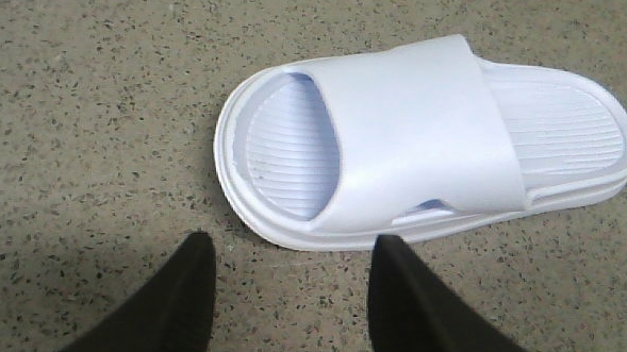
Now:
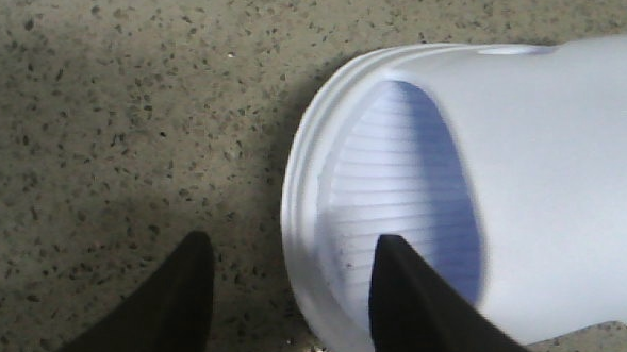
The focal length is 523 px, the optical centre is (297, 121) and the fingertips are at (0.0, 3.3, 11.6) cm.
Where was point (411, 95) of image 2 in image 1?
[304, 83]
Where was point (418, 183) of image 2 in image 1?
[311, 133]
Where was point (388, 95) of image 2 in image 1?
[290, 86]
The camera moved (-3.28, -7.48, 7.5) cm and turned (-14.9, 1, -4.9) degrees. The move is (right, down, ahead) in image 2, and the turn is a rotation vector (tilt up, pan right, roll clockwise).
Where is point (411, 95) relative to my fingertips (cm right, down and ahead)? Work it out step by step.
In image 1: (304, 83)
Lens distortion: small
With the camera's turn undone = (304, 83) rotated by (14.9, -1, 4.9) degrees = (304, -59)
Disparity in y = -59 - 95 = -154 px
Pixels from centre = -59 - 121 = -180 px
Depth = (focal length * move down - pixels from centre * move ahead) / disparity = (523 * (-7.48) - (-180) * 7.5) / (-154) = (-3912.04 - (-1350)) / (-154) = -2562.04 / (-154) = 16.6 cm
Right of the camera = (x - centre x) * depth / focal length = (411 - 297) * 16.6 / 523 = 3.6 cm
Down from the camera = (y - centre y) * depth / focal length = (95 - 121) * 16.6 / 523 = -0.8 cm
Offset = (right, down, depth) - fingertips = (3.6, -0.8, 16.6) - (0.0, 3.3, 11.6) = (3.6, -4.1, 5.0) cm
Between the fingers? no
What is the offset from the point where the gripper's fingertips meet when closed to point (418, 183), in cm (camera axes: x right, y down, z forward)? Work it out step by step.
In image 1: (311, 133)
Lens distortion: small
With the camera's turn undone = (311, 133) rotated by (14.9, -1, 4.9) degrees = (307, -4)
Disparity in y = -4 - 183 = -187 px
Pixels from centre = -4 - 121 = -125 px
Depth = (focal length * move down - pixels from centre * move ahead) / disparity = (523 * (-7.48) - (-125) * 7.5) / (-187) = (-3912.04 - (-937.5)) / (-187) = -2974.54 / (-187) = 15.9 cm
Right of the camera = (x - centre x) * depth / focal length = (418 - 297) * 15.9 / 523 = 3.7 cm
Down from the camera = (y - centre y) * depth / focal length = (183 - 121) * 15.9 / 523 = 1.9 cm
Offset = (right, down, depth) - fingertips = (3.7, 1.9, 15.9) - (0.0, 3.3, 11.6) = (3.7, -1.4, 4.3) cm
Between the fingers? no
